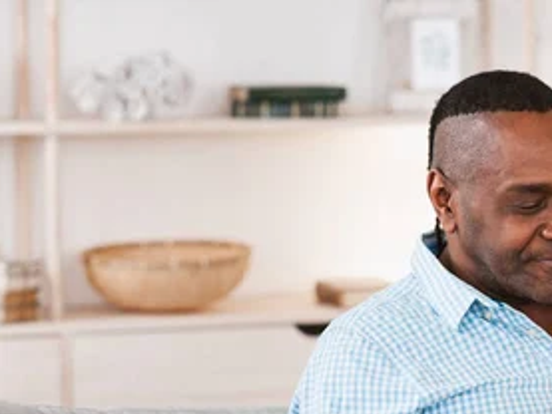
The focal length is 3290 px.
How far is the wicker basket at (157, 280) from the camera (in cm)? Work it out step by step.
Endpoints: (82, 264), (249, 264)
Physical size ≈ 24.3 cm
Size in the image = 249 − 82 = 167 px
Distance from the camera = focal length × physical size ÷ size in the image = 3290 × 24.3 ÷ 167 = 478.7 cm
